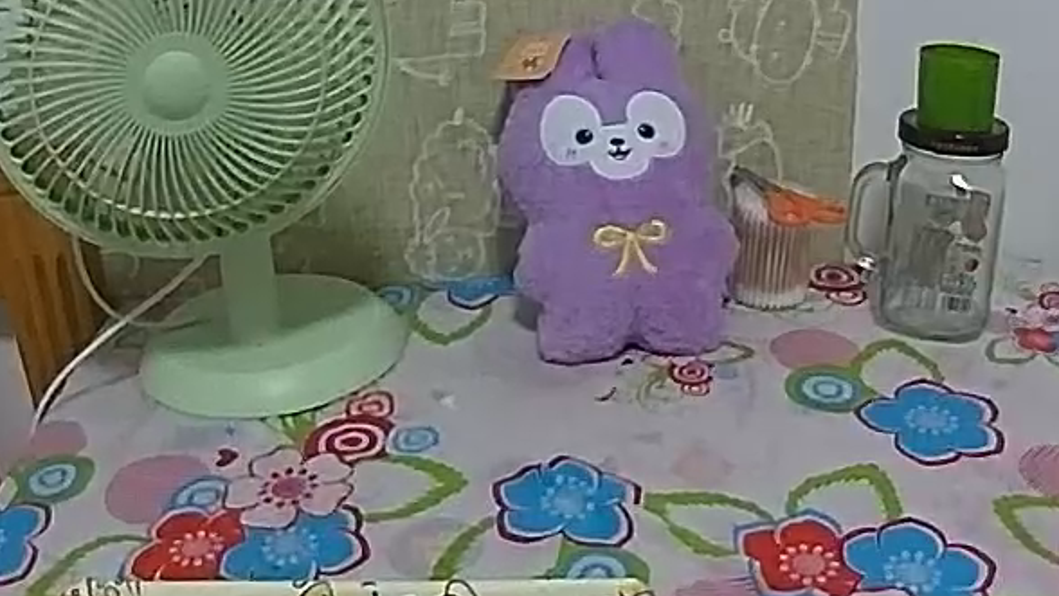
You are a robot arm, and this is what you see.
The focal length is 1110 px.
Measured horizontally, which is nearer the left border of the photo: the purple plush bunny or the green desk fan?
the green desk fan
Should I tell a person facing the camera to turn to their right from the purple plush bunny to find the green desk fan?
yes
